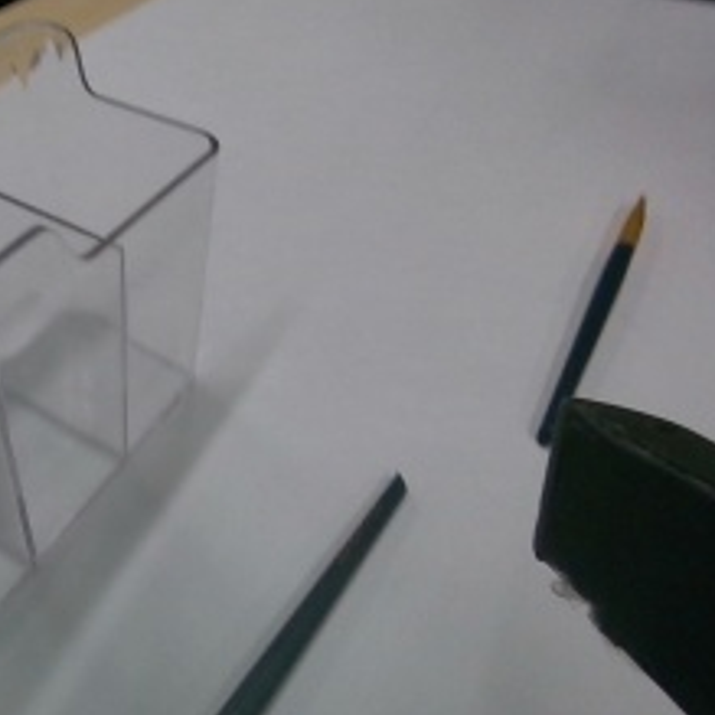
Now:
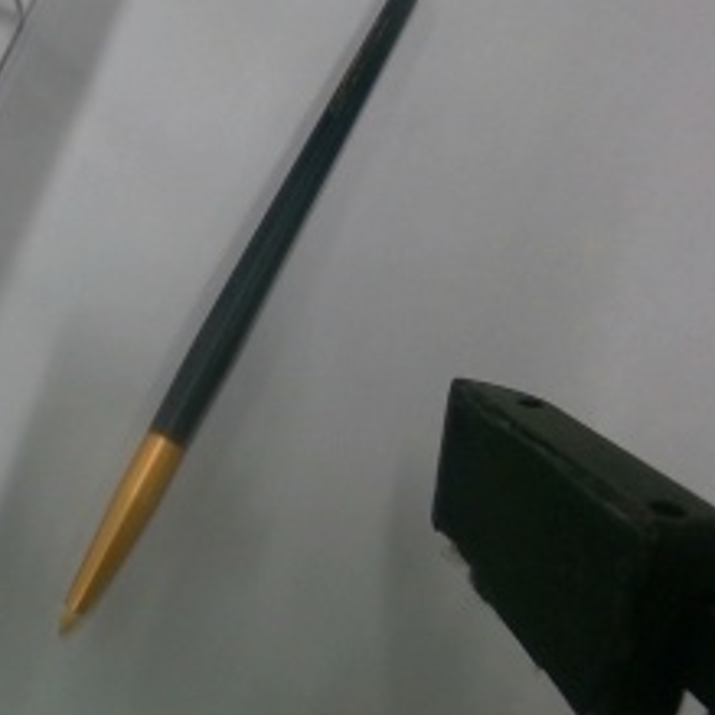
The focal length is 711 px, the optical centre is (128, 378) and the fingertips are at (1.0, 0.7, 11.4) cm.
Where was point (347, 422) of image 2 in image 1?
out of view
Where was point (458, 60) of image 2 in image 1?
[436, 543]
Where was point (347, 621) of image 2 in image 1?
out of view
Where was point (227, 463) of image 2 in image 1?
out of view
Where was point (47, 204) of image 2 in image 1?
[115, 589]
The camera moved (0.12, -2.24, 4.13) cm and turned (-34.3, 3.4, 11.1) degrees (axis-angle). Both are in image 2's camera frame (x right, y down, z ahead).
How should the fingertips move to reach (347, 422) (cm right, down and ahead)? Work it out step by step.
Match in image 1: out of view, so can't triangulate
Depth ≈ 13.5 cm
Right of the camera = (x - centre x) × depth / focal length = (347 - 128) × 13.5 / 711 = 4.2 cm
Down from the camera = (y - centre y) × depth / focal length = (422 - 378) × 13.5 / 711 = 0.8 cm
Offset = (right, down, depth) - fingertips = (4.2, 0.8, 13.5) - (1.0, 0.7, 11.4) = (3.2, 0.1, 2.1) cm
Between the fingers? no
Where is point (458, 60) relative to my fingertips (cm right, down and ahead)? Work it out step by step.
Match in image 1: (436, 543)
Lens distortion: small
Without the rotation = (436, 543) rotated by (34.3, -3.4, -11.1) degrees = (389, 42)
Shift in x = 389 - 458 = -69 px
Pixels from centre = 389 - 128 = 261 px
Depth = (focal length × move right - pixels from centre × move ahead) / shift = (711 × 0.12 - 261 × 4.13) / (-69) = (85.32 - 1077.93) / (-69) = -992.61 / (-69) = 14.4 cm
Right of the camera = (x - centre x) × depth / focal length = (458 - 128) × 14.4 / 711 = 6.7 cm
Down from the camera = (y - centre y) × depth / focal length = (60 - 378) × 14.4 / 711 = -6.4 cm
Offset = (right, down, depth) - fingertips = (6.7, -6.4, 14.4) - (1.0, 0.7, 11.4) = (5.7, -7.1, 3.0) cm
Between the fingers? no
